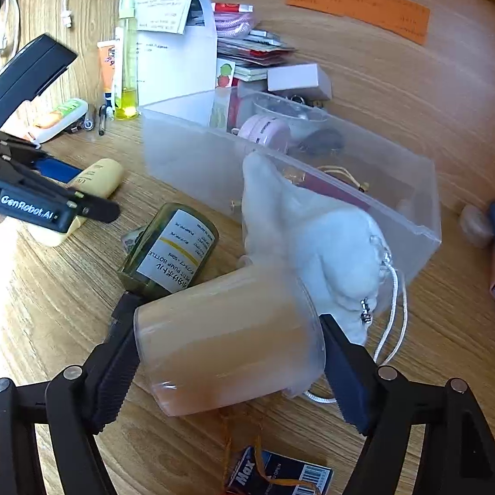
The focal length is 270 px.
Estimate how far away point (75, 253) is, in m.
0.181
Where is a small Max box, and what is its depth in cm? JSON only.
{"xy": [276, 472], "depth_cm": 9.3}
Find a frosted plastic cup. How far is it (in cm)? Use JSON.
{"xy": [228, 330], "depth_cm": 9.1}
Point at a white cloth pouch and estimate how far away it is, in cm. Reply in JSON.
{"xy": [320, 245], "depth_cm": 11.5}
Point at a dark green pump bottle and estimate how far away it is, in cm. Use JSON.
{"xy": [172, 249], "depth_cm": 13.6}
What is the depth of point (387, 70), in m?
0.262
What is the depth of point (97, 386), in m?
0.063
